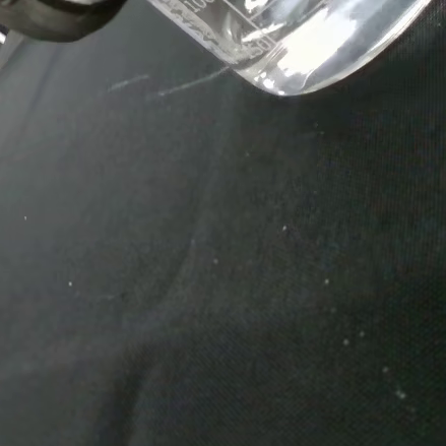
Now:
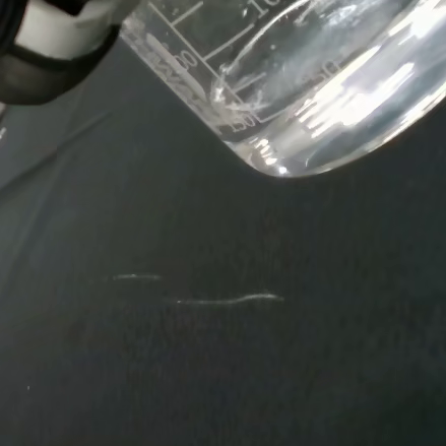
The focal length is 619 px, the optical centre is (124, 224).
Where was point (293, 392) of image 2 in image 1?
[258, 152]
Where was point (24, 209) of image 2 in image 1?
[44, 50]
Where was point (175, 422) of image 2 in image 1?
[143, 214]
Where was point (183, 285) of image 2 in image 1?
[168, 75]
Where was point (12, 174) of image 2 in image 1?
hidden
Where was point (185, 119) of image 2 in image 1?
out of view
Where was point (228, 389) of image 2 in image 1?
[195, 168]
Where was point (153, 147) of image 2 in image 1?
out of view
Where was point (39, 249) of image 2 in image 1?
[51, 84]
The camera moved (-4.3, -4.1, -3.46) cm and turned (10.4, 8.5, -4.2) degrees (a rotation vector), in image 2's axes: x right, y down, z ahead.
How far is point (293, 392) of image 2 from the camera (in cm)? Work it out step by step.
Same point in image 1: (258, 152)
Lens distortion: small
With the camera's turn undone = (258, 152) rotated by (-10.4, -8.5, 4.2) degrees = (164, 272)
Disparity in x = 164 − 293 = -129 px
Pixels from centre = 164 − 124 = 40 px
Depth = (focal length × move right − pixels from centre × move ahead) ÷ disparity = (619 × (-4.3) − 40 × (-3.46)) ÷ (-129) = (-2661.7 − (-138.4)) ÷ (-129) = -2523.3 ÷ (-129) = 19.6 cm
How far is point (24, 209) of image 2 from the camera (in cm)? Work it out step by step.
Same point in image 1: (44, 50)
Lens distortion: small
With the camera's turn undone = (44, 50) rotated by (-10.4, -8.5, 4.2) degrees = (-39, 155)
Disparity in x = -39 − 24 = -63 px
Pixels from centre = -39 − 124 = -163 px
Depth = (focal length × move right − pixels from centre × move ahead) ÷ disparity = (619 × (-4.3) − (-163) × (-3.46)) ÷ (-63) = (-2661.7 − 563.98) ÷ (-63) = -3225.68 ÷ (-63) = 51.2 cm
